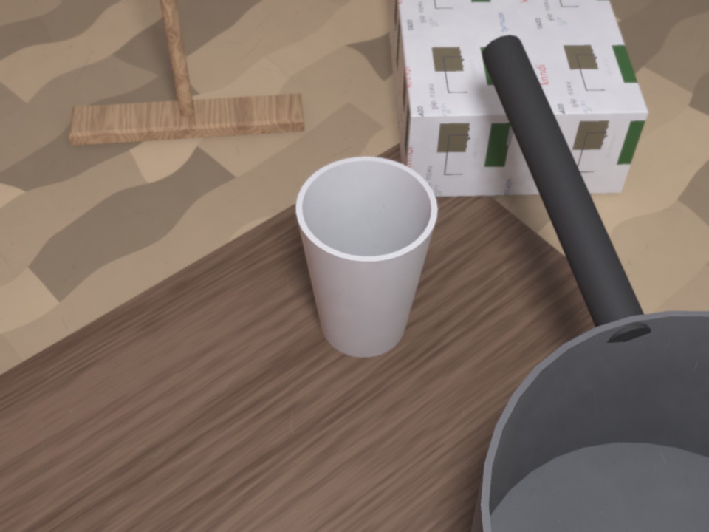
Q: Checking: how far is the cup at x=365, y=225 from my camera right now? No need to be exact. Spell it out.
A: Fifty-two centimetres
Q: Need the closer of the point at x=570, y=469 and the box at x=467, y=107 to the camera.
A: The point at x=570, y=469
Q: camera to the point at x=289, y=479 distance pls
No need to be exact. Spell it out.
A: Forty-eight centimetres
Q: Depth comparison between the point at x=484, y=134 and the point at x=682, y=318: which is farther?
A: The point at x=484, y=134
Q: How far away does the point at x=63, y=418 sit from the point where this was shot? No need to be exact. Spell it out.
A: Fifty centimetres
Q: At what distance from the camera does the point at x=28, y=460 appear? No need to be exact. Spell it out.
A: Forty-eight centimetres
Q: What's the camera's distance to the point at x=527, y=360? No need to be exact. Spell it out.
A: Fifty-three centimetres
